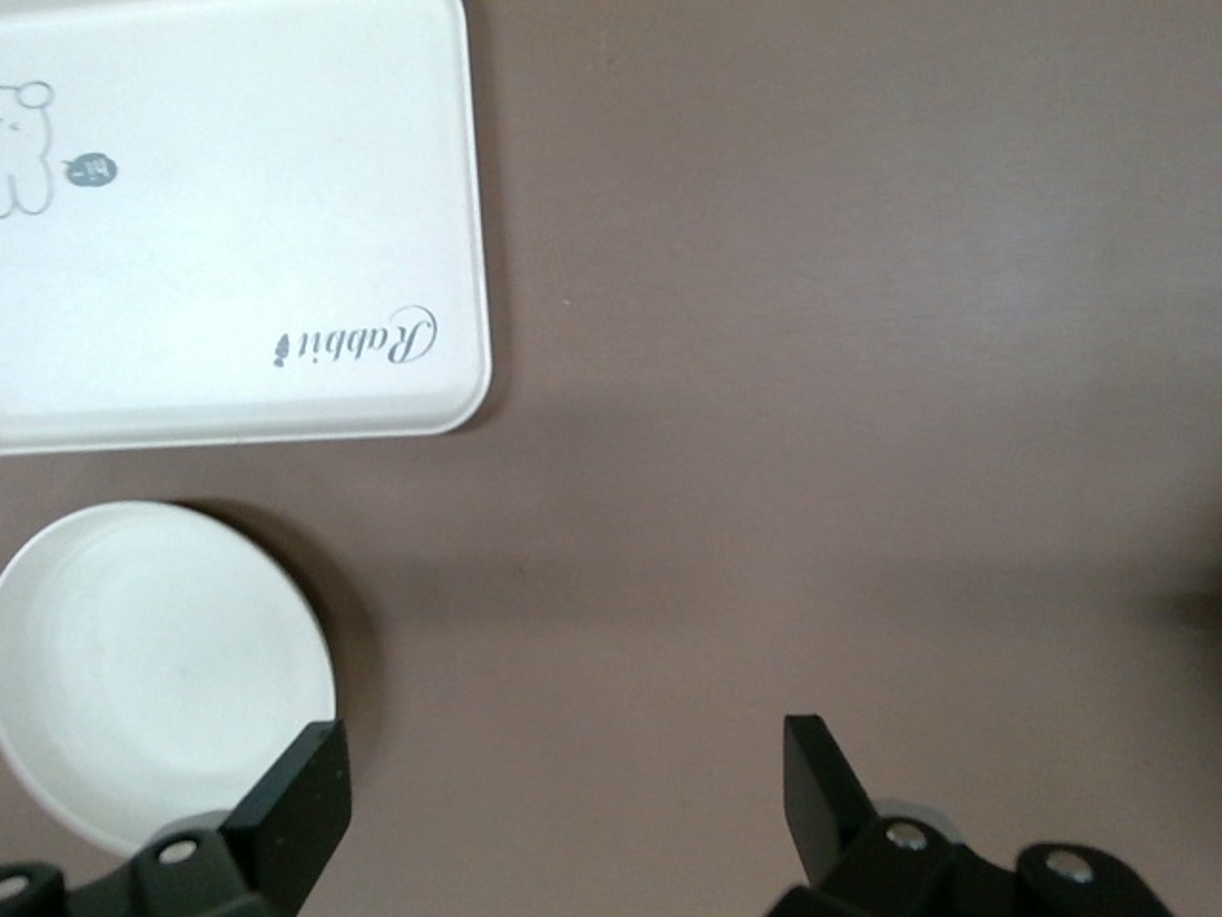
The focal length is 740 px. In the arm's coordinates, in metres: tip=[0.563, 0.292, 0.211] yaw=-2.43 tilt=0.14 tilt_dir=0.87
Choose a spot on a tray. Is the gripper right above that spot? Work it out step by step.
Tray: pixel (230, 211)
Where the gripper would land: (646, 524)
Error right in the picture ≈ -0.204 m
Error up in the picture ≈ 0.156 m
Picture right, in the arm's axes = (cos(yaw), sin(yaw)) = (cos(-2.43), sin(-2.43)) = (-0.757, -0.653)
Picture up, in the arm's axes = (-sin(yaw), cos(yaw)) = (0.653, -0.757)
Move = error right × picture right + error up × picture up = -0.204 × (-0.757, -0.653) + 0.156 × (0.653, -0.757) = (0.256, 0.015) m
Target = tip + move = (0.563, 0.292) + (0.256, 0.015) = (0.819, 0.307) m
Length of the move = √(0.256² + 0.015²) = 0.256 m
Lined up (within 0.02 m)? 0.256 ≥ 0.02, so no
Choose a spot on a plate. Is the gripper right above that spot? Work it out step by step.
Plate: pixel (153, 669)
Where the gripper would land: (646, 524)
Error right in the picture ≈ -0.272 m
Error up in the picture ≈ -0.085 m
Picture right, in the arm's axes = (cos(yaw), sin(yaw)) = (cos(-2.43), sin(-2.43)) = (-0.757, -0.653)
Picture up, in the arm's axes = (-sin(yaw), cos(yaw)) = (0.653, -0.757)
Move = error right × picture right + error up × picture up = -0.272 × (-0.757, -0.653) + (-0.085) × (0.653, -0.757) = (0.150, 0.242) m
Target = tip + move = (0.563, 0.292) + (0.150, 0.242) = (0.713, 0.534) m
Length of the move = √(0.150² + 0.242²) = 0.285 m
Lined up (within 0.02 m)? 0.285 ≥ 0.02, so no
